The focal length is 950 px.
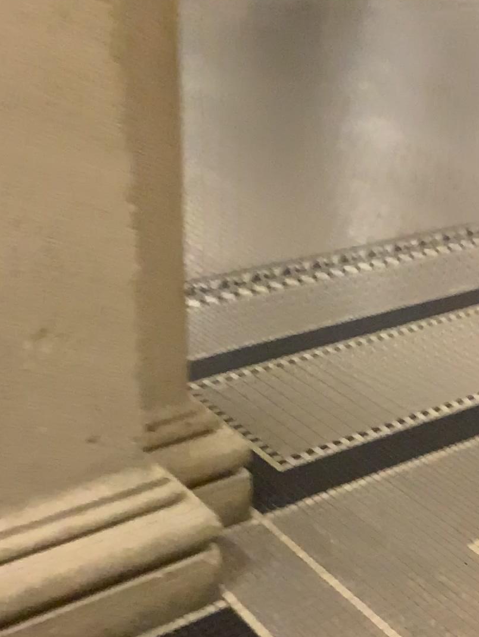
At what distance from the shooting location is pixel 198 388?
2419 millimetres

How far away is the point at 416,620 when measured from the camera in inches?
63.8

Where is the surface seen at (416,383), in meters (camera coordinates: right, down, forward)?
(0.47, 0.17, 2.47)

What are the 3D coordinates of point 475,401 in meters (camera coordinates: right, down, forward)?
(0.60, 0.21, 2.38)

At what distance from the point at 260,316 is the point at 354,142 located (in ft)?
6.95

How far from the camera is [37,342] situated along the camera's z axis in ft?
4.64

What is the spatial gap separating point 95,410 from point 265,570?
0.49 metres

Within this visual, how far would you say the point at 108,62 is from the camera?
1.34 meters

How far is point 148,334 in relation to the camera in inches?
68.1

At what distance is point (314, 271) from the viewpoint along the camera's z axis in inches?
129

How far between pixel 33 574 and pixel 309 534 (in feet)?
1.97

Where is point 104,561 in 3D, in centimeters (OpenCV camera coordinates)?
(-22, 39, 152)

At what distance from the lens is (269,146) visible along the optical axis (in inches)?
183

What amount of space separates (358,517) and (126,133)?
93 centimetres

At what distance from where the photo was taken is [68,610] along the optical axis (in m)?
1.51

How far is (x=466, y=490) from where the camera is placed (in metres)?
2.01
